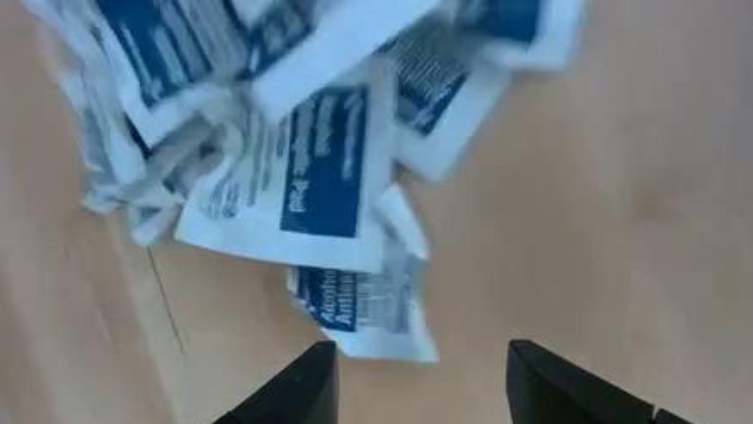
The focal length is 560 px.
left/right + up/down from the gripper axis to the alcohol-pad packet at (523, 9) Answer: Right: 2.0 cm, up: 6.8 cm
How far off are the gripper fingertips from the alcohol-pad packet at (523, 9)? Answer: Roughly 7.8 cm
